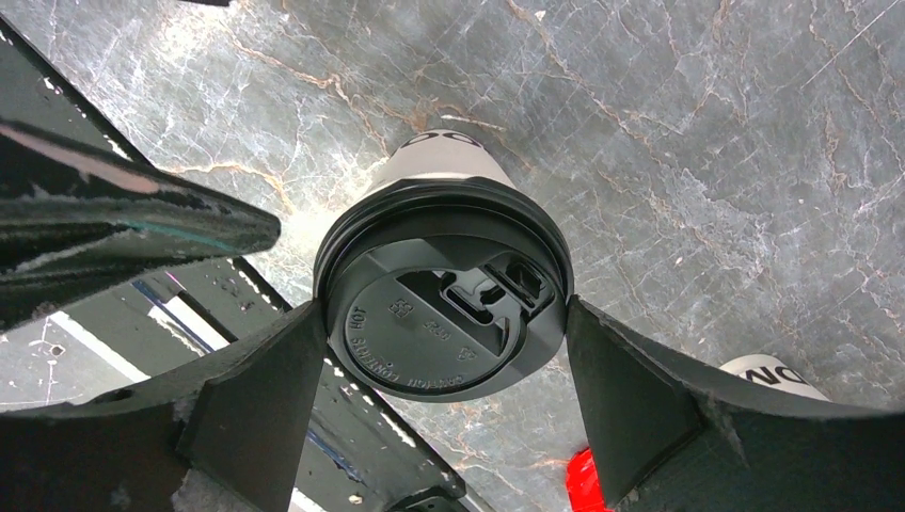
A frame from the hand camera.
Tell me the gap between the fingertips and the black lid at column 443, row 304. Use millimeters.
3 mm.
